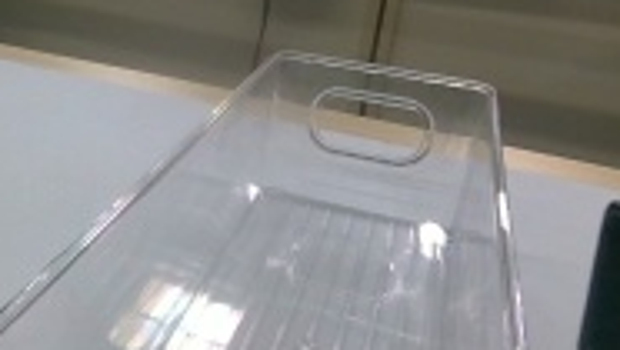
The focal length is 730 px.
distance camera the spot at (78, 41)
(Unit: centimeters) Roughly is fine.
165 centimeters
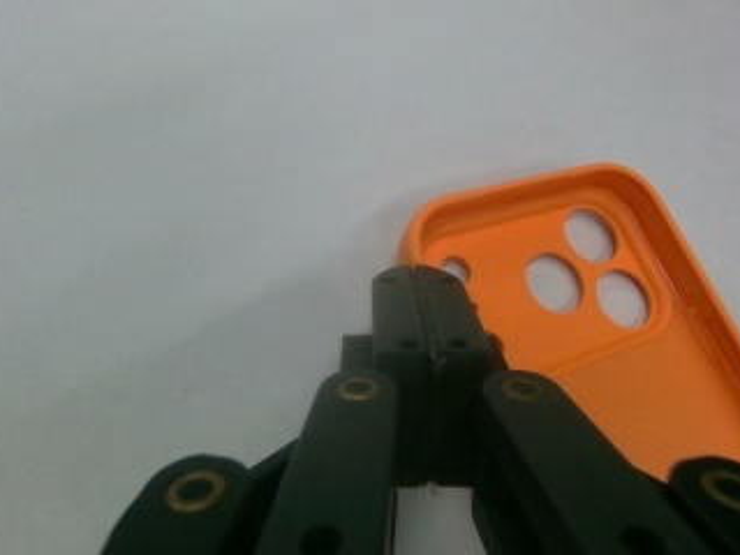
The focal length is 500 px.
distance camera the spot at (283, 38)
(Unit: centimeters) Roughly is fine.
15 centimeters
